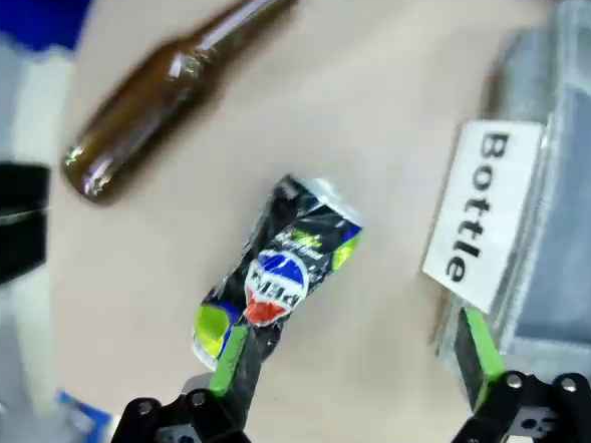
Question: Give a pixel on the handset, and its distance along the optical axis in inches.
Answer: The camera can't see the handset from here.

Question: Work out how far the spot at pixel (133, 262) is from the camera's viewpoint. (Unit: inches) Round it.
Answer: about 10 inches

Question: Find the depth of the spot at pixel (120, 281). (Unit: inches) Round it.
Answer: about 10 inches

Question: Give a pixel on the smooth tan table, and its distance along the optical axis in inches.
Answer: (370, 106), 10 inches

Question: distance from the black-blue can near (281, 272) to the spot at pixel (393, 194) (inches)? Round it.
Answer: about 4 inches

